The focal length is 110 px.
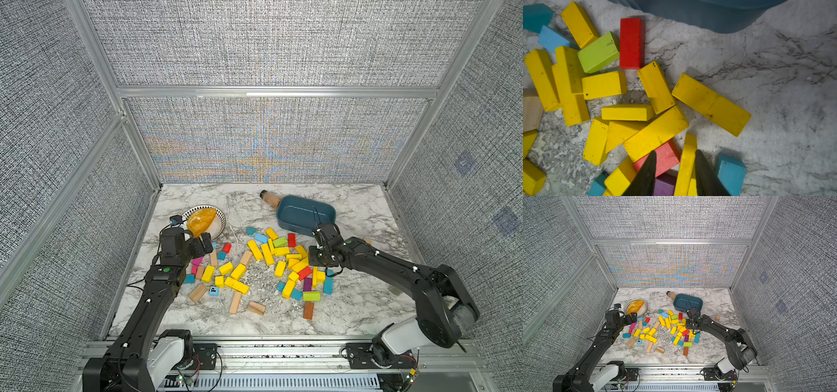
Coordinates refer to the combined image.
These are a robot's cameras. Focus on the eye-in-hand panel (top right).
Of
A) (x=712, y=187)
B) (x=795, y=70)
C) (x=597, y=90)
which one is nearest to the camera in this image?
(x=712, y=187)

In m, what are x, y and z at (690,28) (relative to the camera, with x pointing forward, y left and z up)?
(0.146, -0.020, 0.082)

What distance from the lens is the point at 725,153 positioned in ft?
0.476

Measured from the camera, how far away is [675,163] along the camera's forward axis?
0.141m

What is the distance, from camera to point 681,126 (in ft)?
0.456

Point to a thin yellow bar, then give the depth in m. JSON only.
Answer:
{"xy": [686, 161], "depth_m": 0.122}

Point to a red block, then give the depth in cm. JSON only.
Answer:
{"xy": [667, 157], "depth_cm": 14.2}

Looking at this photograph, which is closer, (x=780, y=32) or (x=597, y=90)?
(x=780, y=32)

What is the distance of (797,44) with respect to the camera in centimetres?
12.7

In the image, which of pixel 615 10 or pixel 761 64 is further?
pixel 615 10

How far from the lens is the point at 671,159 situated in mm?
141

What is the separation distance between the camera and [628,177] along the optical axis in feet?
0.463

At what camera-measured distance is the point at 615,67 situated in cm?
16.8

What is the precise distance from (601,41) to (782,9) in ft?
0.756

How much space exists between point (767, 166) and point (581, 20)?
311mm

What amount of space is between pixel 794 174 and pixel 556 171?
0.358 m

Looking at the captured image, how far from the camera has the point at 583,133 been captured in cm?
18.2

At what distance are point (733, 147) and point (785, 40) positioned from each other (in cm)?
13.7

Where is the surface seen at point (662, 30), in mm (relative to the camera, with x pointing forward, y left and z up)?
(153, 19, 84)
